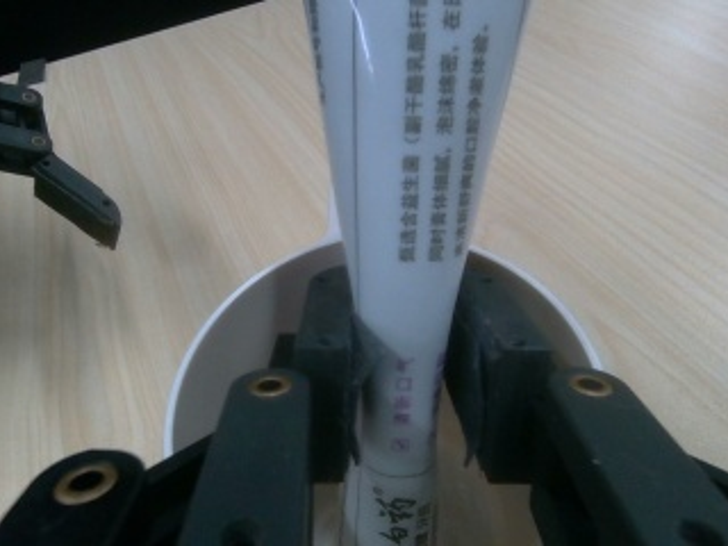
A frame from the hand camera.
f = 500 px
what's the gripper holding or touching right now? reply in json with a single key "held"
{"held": "white tube with chinese text"}

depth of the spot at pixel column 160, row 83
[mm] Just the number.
371

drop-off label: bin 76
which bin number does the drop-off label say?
the label says bin 76.

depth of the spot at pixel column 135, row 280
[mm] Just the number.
244

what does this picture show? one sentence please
it's a close-up of a dark gripper with a white printed tube between its jaws, above a white container on a wood-grain surface.

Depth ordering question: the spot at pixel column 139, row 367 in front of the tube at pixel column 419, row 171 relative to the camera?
No.

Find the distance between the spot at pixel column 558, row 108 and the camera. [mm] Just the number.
309

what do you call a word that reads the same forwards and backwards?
a palindrome

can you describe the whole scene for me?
a dark gripper has its jaws around a white tube with chinese writing on it, held over a white round container. they're on a light wood-grain surface, and part of another dark mechanical piece shows at the left edge.

